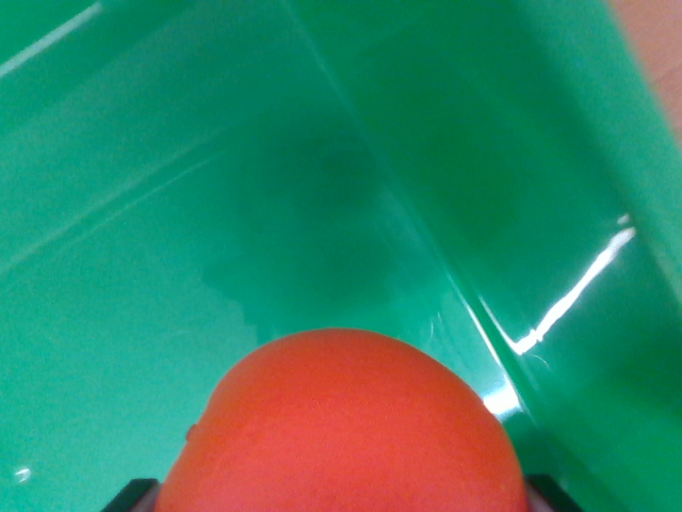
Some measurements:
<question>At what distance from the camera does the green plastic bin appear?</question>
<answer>About 22.8 cm</answer>
